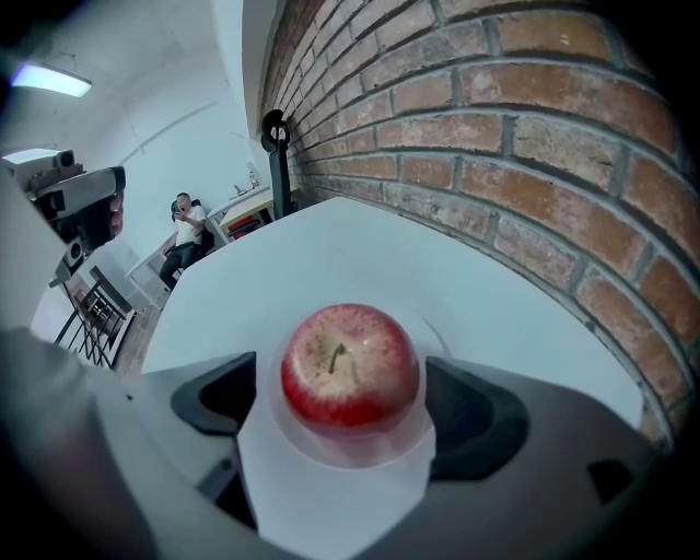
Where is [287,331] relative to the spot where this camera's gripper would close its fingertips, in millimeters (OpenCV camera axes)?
(-61, 7, 75)

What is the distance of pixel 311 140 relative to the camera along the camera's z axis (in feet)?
1.68

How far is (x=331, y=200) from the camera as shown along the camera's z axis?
528 millimetres

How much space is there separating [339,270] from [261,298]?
0.12 m

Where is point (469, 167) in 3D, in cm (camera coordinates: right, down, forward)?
(16.1, -14.6, 15.9)

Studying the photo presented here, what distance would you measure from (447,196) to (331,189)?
476 millimetres

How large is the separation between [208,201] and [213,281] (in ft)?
7.24

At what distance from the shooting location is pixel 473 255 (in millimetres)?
203

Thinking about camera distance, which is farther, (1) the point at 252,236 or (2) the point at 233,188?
(2) the point at 233,188

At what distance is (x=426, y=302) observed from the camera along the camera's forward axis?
6.83 inches

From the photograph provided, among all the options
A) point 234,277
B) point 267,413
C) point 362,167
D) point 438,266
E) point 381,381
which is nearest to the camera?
point 381,381

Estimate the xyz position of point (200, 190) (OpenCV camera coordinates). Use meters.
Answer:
(-1.809, -1.127, 1.520)

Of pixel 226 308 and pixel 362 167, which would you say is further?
pixel 362 167

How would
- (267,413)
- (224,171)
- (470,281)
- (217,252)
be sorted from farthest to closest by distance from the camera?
(224,171) > (217,252) > (470,281) > (267,413)

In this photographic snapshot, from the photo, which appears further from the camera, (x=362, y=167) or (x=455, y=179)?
(x=362, y=167)

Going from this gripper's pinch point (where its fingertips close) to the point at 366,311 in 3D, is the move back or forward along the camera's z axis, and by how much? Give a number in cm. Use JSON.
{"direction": "back", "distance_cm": 2.5}

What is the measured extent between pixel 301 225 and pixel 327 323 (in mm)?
386

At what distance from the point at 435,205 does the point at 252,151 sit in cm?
241.7

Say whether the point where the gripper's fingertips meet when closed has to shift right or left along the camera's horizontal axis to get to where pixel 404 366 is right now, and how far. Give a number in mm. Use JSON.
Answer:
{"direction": "right", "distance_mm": 33}

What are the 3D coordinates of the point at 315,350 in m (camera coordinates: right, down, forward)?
(-0.013, 0.031, 0.070)

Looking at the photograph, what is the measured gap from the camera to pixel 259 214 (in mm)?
1084

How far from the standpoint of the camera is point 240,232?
38.33 inches

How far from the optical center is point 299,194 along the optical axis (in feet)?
3.42

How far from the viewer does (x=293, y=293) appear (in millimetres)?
228

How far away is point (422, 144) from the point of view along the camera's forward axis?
7.79 inches

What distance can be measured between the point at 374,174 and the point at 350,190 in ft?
0.47

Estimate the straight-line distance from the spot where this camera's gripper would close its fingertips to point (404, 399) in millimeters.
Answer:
56
